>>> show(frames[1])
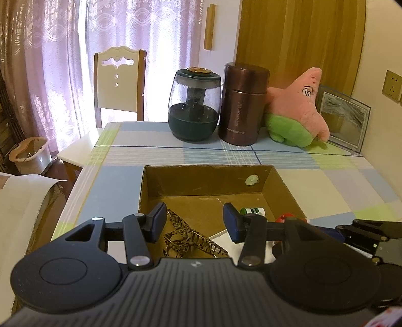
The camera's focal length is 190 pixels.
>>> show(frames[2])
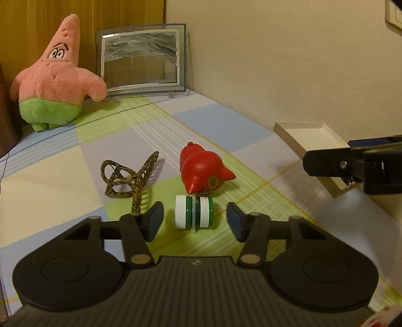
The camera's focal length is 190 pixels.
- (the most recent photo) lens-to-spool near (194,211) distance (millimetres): 154
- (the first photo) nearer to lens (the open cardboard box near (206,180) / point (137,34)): open cardboard box near (206,180)
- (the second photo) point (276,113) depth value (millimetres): 303
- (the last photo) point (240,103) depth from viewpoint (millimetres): 361
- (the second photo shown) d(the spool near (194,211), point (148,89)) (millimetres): 347
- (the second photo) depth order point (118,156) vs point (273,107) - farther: point (273,107)
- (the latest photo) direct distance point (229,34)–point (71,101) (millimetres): 331
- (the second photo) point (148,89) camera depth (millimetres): 409
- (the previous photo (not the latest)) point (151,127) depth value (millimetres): 494
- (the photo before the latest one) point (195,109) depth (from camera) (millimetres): 422
